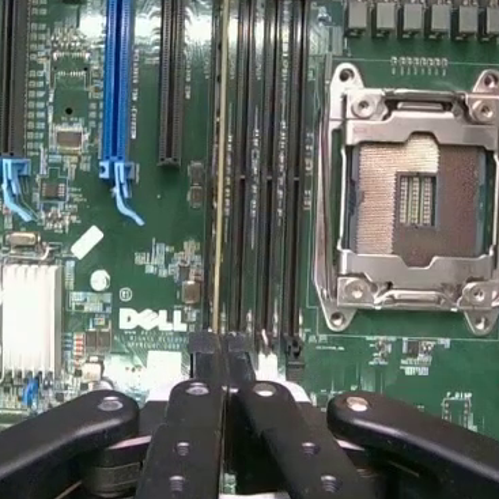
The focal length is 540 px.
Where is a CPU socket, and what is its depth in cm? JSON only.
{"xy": [419, 201], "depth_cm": 20.6}
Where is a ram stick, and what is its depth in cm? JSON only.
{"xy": [223, 125], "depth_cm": 20.6}
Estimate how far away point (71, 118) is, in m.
0.21
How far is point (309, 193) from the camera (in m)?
0.21
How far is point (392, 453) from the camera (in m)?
0.09
